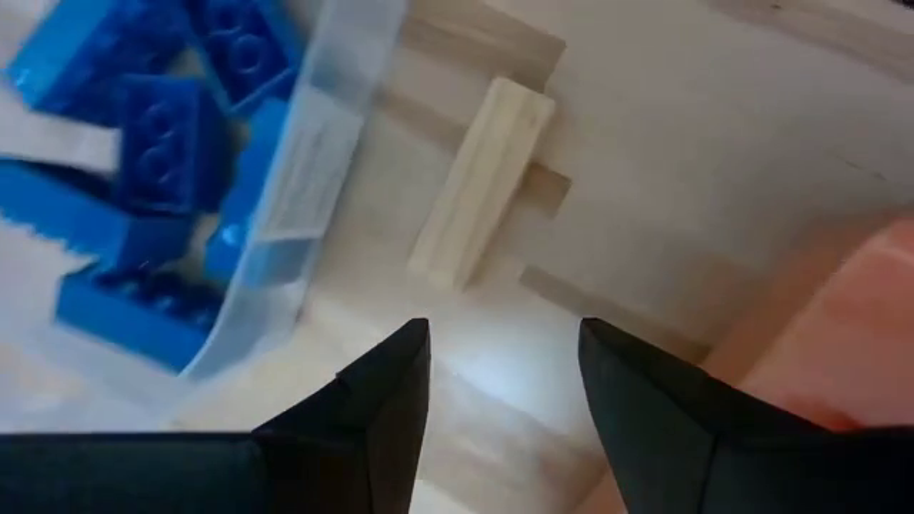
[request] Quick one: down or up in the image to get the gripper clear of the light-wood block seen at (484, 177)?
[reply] Down
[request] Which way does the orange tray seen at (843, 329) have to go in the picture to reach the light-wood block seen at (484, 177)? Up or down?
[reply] Up
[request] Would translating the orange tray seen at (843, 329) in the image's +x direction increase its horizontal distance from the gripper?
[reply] Yes
